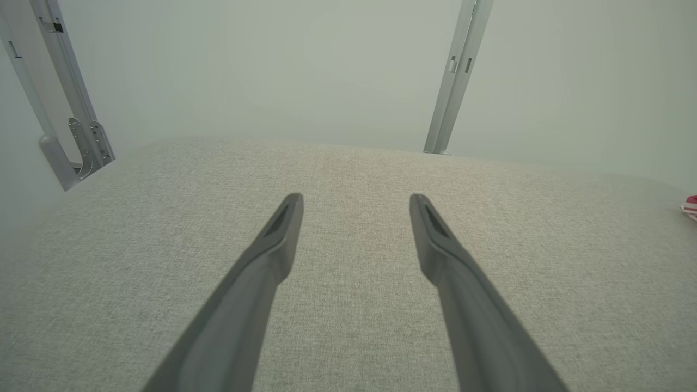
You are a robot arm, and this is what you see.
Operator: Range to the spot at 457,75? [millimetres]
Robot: That's 610mm.
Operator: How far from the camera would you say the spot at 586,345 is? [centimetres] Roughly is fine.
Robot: It's 19cm away.
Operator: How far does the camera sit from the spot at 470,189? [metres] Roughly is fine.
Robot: About 0.35m from the camera.
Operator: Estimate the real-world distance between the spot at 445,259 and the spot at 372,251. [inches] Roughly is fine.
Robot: Approximately 7in.
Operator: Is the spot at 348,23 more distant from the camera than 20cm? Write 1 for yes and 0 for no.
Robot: 1
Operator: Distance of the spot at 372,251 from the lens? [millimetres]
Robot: Around 243mm.
